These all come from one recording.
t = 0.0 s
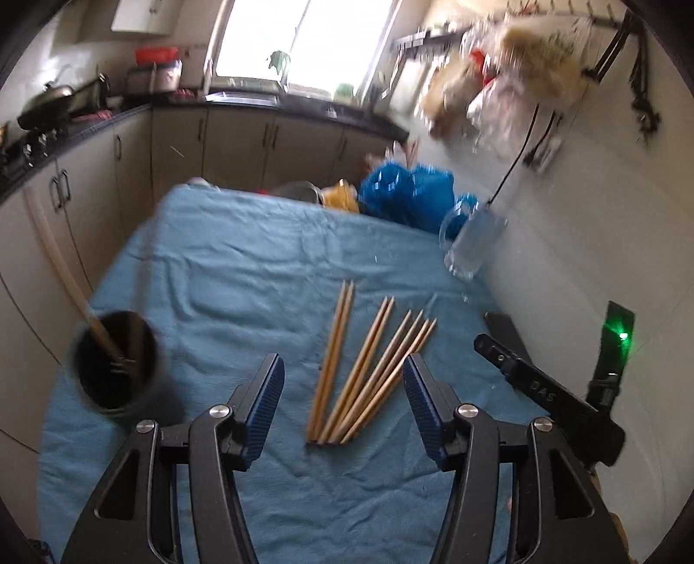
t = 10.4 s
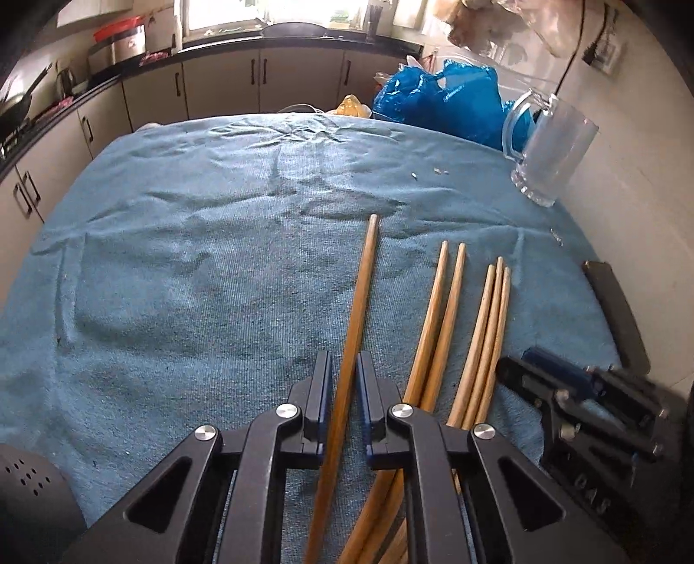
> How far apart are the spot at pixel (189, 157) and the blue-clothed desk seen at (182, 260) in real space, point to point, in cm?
15 cm
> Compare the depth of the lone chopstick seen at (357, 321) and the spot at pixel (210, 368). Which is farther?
The lone chopstick seen at (357, 321), by depth.
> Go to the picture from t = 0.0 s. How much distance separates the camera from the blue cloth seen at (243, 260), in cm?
Its depth is about 37 cm.
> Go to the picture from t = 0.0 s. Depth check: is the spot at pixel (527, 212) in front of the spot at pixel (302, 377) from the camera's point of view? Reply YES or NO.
NO.
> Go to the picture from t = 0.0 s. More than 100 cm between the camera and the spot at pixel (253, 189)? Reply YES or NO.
YES.
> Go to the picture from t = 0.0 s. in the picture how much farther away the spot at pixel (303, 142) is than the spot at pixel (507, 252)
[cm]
Just about 62 cm.
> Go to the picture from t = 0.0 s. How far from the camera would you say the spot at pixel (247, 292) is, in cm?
Depth: 33 cm.
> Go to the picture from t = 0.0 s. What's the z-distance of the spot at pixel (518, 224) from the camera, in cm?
Estimated at 58 cm.
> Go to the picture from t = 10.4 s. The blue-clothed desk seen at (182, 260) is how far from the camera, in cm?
Its depth is about 15 cm.
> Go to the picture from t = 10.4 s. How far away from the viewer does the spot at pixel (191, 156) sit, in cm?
I'd say 22 cm.
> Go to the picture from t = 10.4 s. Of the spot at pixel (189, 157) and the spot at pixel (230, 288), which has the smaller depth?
The spot at pixel (230, 288), it seems.
